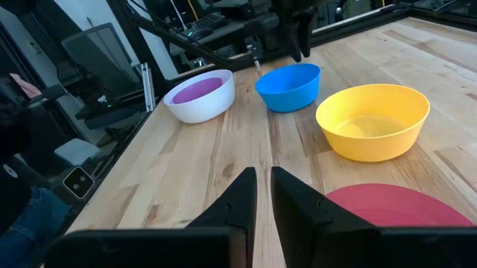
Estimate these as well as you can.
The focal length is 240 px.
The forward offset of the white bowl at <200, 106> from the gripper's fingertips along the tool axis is 37 centimetres.
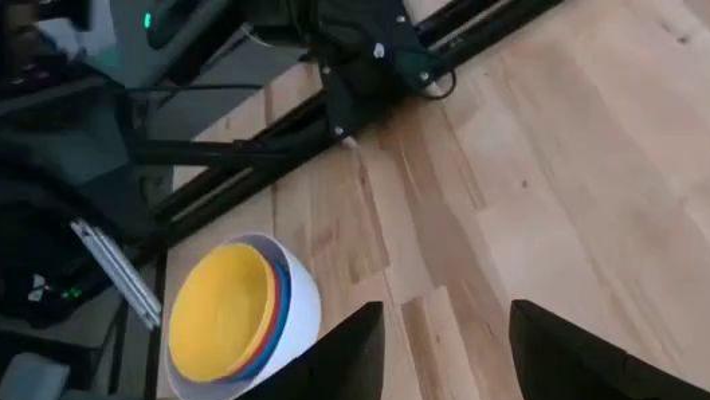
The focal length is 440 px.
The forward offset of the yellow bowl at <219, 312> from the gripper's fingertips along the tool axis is 25 centimetres.
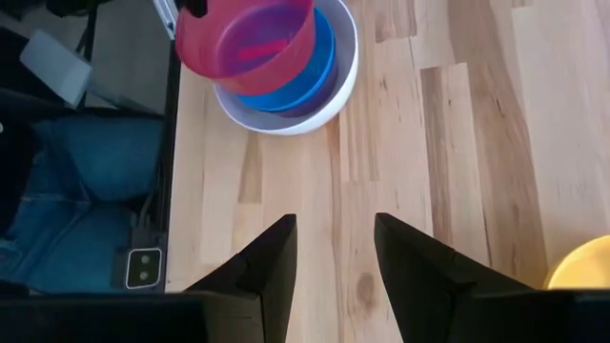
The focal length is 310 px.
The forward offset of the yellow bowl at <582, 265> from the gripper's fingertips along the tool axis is 11 centimetres.
